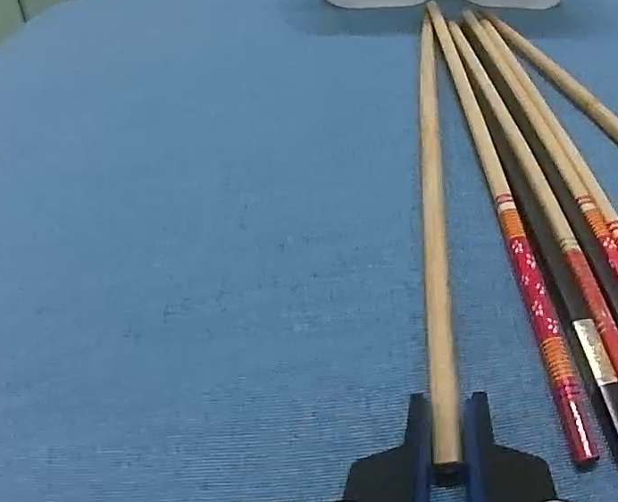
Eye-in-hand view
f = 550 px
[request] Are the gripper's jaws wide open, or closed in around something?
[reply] closed in around a stick
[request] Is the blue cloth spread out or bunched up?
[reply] The blue cloth is spread out flat.
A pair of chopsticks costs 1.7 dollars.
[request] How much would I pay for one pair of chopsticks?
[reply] One pair of chopsticks costs 1.7 dollars.
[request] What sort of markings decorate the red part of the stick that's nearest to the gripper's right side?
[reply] small pale flower-like specks
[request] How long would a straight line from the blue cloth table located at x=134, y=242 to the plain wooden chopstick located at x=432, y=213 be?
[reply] 0.102 m
